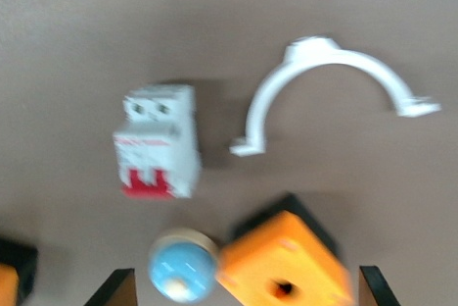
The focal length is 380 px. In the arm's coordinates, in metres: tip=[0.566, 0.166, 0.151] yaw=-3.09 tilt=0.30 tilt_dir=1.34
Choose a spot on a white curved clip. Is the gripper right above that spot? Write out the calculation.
White curved clip: pixel (307, 53)
Spot straight below the gripper: (273, 134)
Error right in the picture ≈ 0.026 m
Error up in the picture ≈ 0.068 m
Picture right, in the arm's axes = (cos(yaw), sin(yaw)) = (cos(-3.09), sin(-3.09)) = (-0.999, -0.052)
Picture up, in the arm's axes = (-sin(yaw), cos(yaw)) = (0.052, -0.999)
Move = error right × picture right + error up × picture up = 0.026 × (-0.999, -0.052) + 0.068 × (0.052, -0.999) = (-0.022, -0.069) m
Target = tip + move = (0.566, 0.166) + (-0.022, -0.069) = (0.544, 0.097) m
Distance to move = √((-0.022)² + (-0.069)²) = 0.072 m
Lined up (within 0.02 m)? 0.072 ≥ 0.02, so no
